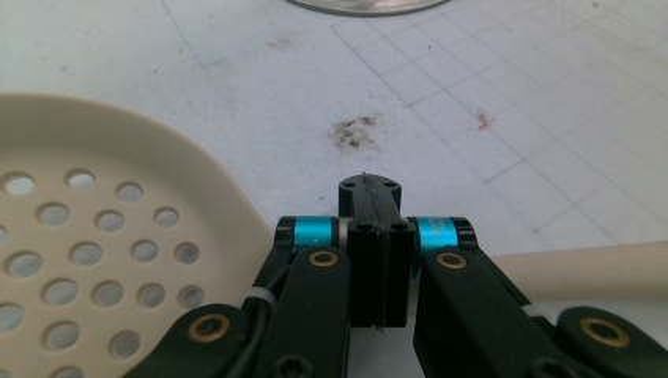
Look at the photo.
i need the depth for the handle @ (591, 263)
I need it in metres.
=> 0.095 m
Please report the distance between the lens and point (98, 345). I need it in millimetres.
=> 84 mm
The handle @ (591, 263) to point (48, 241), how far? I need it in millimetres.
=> 147 mm
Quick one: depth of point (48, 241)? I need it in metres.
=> 0.089 m
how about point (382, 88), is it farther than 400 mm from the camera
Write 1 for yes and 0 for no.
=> 0
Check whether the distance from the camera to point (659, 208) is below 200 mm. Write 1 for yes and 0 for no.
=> 1
